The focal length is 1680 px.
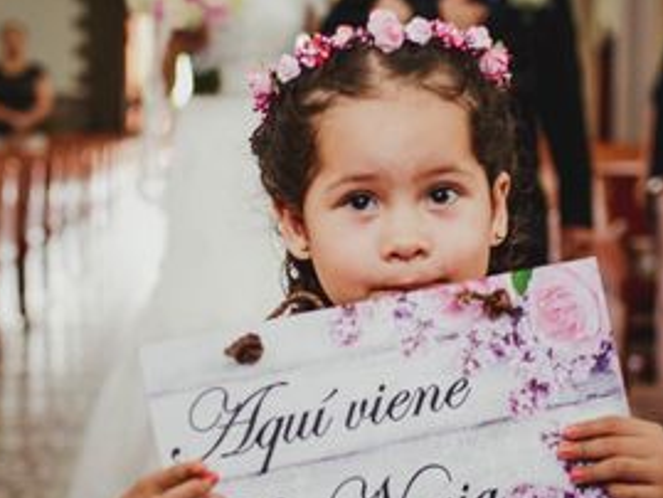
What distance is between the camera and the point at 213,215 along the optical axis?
4726mm

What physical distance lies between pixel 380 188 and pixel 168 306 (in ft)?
10.3

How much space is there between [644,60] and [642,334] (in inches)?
340

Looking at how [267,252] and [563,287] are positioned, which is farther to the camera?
[267,252]

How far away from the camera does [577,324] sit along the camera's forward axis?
157 centimetres

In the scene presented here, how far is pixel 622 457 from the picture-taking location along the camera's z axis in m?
1.55

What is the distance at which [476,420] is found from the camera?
5.09 ft

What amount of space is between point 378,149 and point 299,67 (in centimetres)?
16

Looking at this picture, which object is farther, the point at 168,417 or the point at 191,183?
the point at 191,183

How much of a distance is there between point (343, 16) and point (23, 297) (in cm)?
678

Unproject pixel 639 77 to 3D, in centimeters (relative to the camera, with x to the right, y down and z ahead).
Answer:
(306, -170, 1674)

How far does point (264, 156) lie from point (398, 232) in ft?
0.68

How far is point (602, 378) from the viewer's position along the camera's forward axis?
1576 mm

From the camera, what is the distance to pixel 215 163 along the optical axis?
4.74 m

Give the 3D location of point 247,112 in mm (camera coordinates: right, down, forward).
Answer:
(-228, -372, 4640)

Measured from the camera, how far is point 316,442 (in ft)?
5.03

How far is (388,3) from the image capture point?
12.1 feet

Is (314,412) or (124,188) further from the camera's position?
(124,188)

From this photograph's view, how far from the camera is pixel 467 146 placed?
1.64 metres

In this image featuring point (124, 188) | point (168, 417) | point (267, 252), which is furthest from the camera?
point (124, 188)

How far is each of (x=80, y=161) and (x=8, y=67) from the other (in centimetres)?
198

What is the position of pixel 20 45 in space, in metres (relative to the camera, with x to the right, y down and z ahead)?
(-3.08, -2.01, 17.03)

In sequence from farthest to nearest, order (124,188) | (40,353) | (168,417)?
(124,188) → (40,353) → (168,417)
